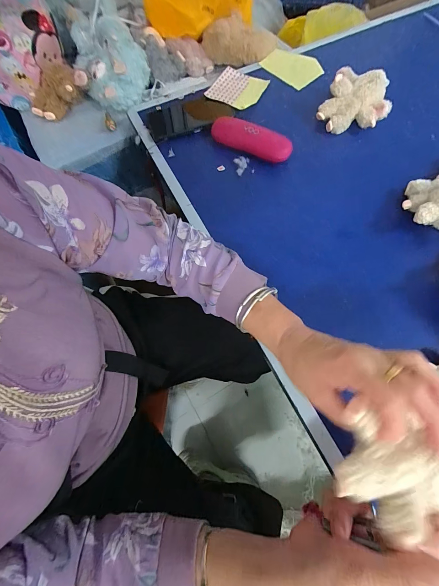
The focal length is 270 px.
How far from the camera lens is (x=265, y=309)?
311mm

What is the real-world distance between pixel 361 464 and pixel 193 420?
0.679 m

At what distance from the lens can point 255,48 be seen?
0.584 metres

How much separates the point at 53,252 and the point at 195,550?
1.007 feet

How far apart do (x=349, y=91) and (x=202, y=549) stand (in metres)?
0.689

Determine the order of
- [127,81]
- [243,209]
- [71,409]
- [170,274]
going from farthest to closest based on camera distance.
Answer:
[127,81] > [243,209] > [170,274] > [71,409]

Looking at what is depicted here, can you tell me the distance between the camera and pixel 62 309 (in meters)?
0.266

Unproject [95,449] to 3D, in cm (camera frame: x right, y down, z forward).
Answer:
(-17.6, 22.3, 38.0)

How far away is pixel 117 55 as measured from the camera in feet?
1.771

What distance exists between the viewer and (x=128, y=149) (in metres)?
0.563

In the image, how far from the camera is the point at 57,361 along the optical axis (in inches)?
10.13

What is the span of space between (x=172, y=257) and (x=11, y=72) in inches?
22.00

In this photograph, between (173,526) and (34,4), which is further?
(34,4)

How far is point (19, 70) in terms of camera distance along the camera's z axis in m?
0.534

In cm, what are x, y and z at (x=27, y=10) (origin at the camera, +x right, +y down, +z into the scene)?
(-34.0, -49.9, 47.1)

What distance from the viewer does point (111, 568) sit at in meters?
0.258

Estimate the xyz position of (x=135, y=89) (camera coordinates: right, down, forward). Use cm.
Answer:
(-17.5, -42.1, 55.2)

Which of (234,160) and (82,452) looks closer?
(82,452)

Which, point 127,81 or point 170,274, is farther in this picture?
point 127,81

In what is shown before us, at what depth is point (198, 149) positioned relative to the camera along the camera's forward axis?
492 millimetres

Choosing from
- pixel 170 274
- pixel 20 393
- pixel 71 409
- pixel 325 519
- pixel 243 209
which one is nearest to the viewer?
pixel 20 393

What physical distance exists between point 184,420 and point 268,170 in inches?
28.23

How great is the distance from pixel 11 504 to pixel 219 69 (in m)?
0.817
